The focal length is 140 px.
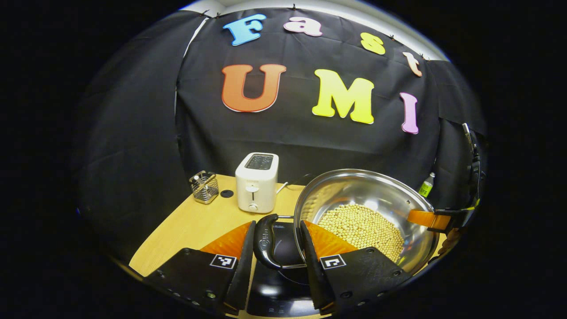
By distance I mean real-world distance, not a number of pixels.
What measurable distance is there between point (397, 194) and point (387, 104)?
0.67 m

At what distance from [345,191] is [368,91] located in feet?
2.24

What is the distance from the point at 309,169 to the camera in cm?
74.9

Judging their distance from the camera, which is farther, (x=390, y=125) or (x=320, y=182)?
(x=390, y=125)

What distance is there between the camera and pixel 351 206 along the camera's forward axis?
23.9cm

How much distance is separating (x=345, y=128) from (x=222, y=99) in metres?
0.66

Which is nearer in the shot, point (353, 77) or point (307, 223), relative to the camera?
point (307, 223)

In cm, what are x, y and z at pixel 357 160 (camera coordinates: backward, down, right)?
(-69.7, -0.5, 40.9)

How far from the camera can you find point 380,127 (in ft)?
2.02

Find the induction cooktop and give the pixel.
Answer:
[283, 283]

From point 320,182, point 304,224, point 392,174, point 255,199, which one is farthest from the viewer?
point 392,174

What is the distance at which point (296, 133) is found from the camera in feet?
2.26

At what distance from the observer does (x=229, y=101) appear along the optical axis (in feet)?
2.05

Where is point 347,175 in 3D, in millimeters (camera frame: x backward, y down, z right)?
(-246, 29, 123)

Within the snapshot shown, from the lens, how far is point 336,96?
2.007ft

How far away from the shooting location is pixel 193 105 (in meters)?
0.61

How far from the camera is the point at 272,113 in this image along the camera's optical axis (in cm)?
65.6

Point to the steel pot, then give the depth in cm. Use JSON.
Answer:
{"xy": [368, 195], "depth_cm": 24.8}

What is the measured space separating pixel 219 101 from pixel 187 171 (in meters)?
0.52
